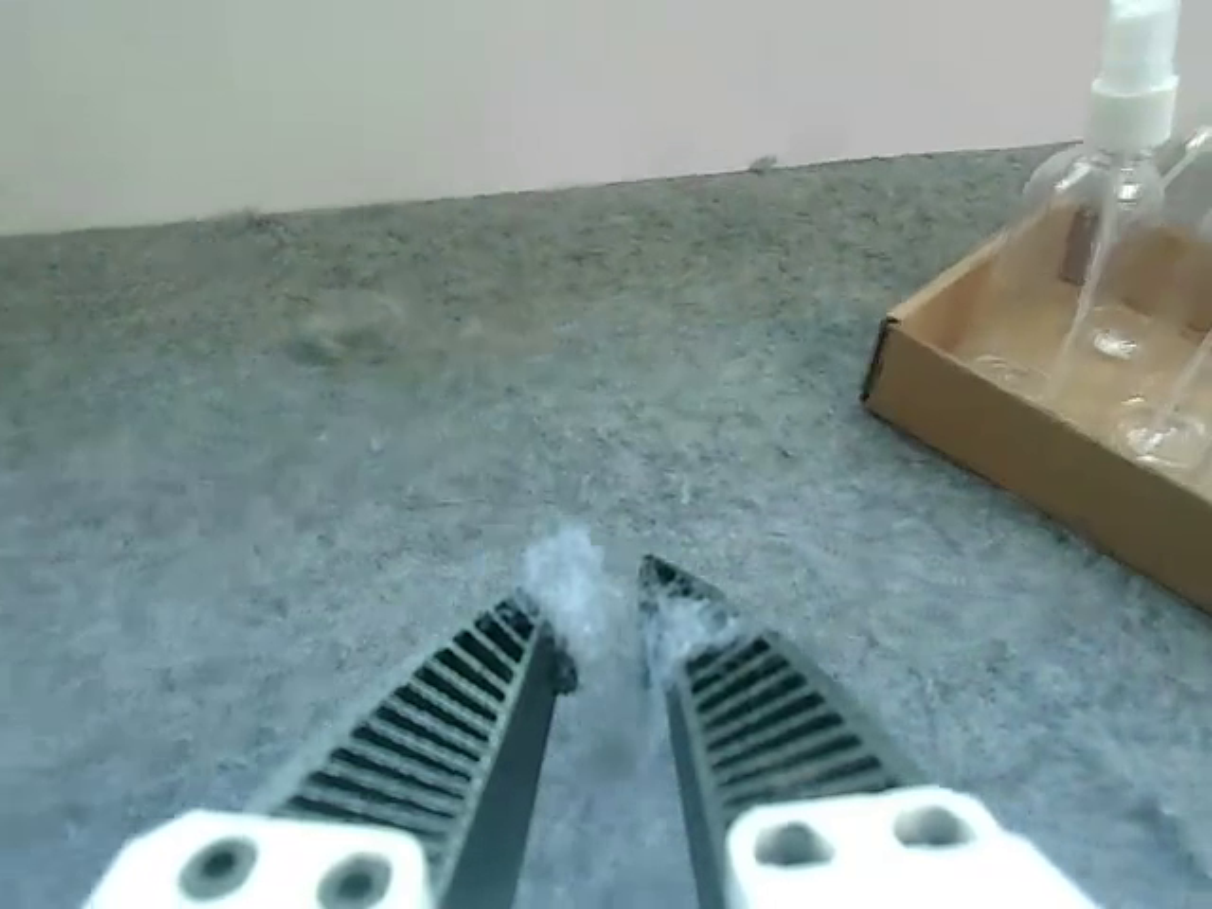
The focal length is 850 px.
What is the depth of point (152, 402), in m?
0.315
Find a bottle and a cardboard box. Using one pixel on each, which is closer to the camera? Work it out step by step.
Bottle: at (1050, 317), depth ≈ 37.0 cm
Cardboard box: at (1053, 455), depth ≈ 27.6 cm
Compare the depths: 27.6 < 37.0
Closer to the camera: cardboard box
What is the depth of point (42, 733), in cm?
22.4
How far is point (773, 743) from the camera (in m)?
0.093
